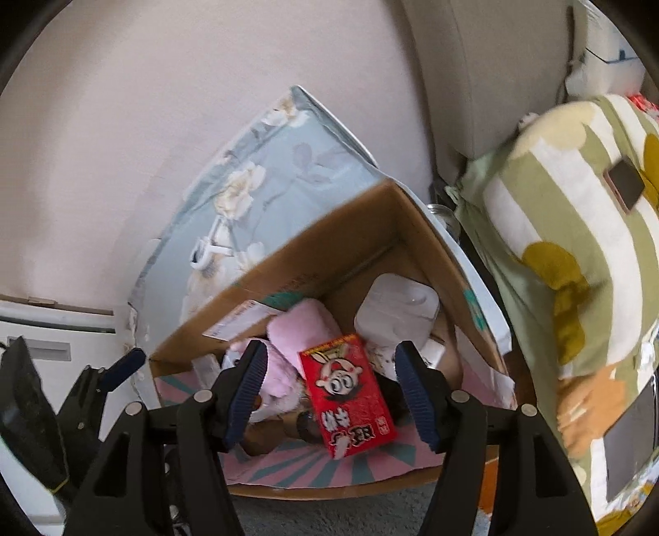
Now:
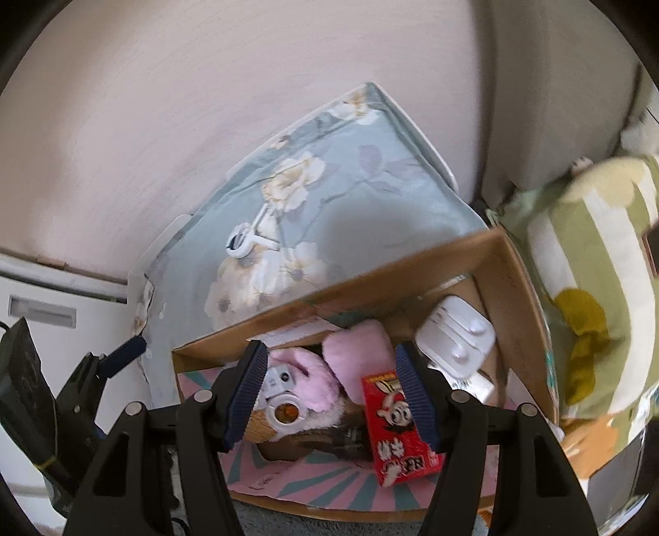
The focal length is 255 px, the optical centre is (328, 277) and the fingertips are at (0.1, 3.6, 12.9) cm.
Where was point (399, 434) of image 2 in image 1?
[343, 403]
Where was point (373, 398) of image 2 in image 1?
[311, 370]
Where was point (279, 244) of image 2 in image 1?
[233, 250]
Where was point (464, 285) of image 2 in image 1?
[398, 255]
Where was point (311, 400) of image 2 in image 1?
[269, 385]
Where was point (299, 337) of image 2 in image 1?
[248, 326]
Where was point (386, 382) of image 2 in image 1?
[322, 352]
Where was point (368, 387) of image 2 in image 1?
[305, 360]
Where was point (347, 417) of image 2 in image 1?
[306, 399]
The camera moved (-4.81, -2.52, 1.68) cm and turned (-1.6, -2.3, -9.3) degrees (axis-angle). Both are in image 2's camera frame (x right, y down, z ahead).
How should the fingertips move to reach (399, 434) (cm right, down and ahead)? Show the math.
Match in image 1: (343, 403)
Lens distortion: too large to triangulate
Depth ≈ 15.0 cm
Right of the camera ≈ 5.0 cm
Down from the camera ≈ 11.0 cm
From the fingertips = (right, down, depth) - fingertips = (5.0, 11.0, 15.0) - (0.1, 3.6, 12.9) = (4.9, 7.4, 2.1) cm
Between the fingers? no
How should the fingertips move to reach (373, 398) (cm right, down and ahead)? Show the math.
Match in image 1: (311, 370)
Lens distortion: too large to triangulate
Depth ≈ 16.6 cm
Right of the camera ≈ 3.2 cm
Down from the camera ≈ 8.7 cm
From the fingertips = (right, down, depth) - fingertips = (3.2, 8.7, 16.6) - (0.1, 3.6, 12.9) = (3.1, 5.1, 3.7) cm
Between the fingers? no
